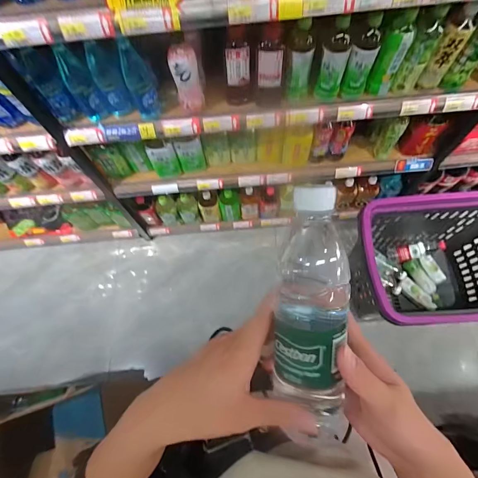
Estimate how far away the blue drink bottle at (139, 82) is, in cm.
75.0
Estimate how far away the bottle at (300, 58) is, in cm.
74.1
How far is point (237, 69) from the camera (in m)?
0.733
